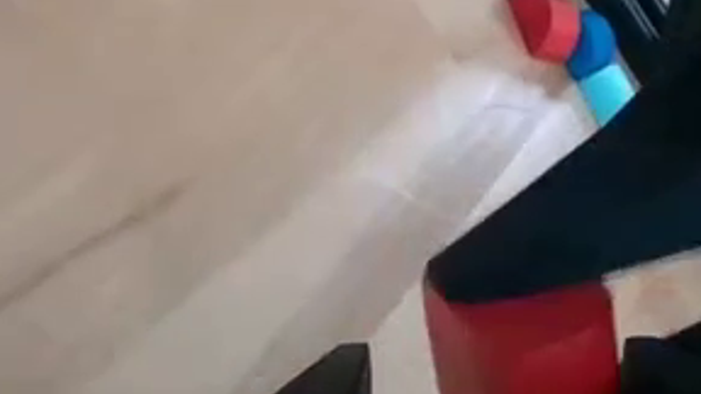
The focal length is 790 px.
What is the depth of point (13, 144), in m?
0.18
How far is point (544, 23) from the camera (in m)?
0.39
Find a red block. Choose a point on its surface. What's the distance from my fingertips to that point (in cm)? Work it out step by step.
Where the fingertips would meet: pixel (489, 367), depth ≈ 10.9 cm
Red block: pixel (544, 13), depth ≈ 39.4 cm
Forward = object depth - fingertip depth = 39.4 - 10.9 = 28.5 cm
Right of the fingertips ≈ 5.5 cm
Down from the fingertips ≈ -12.9 cm
Distance = √(forward² + right² + down²) = √(28.5² + 5.5² + (-12.9)²) = 31.8 cm
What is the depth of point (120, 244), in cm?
19.5
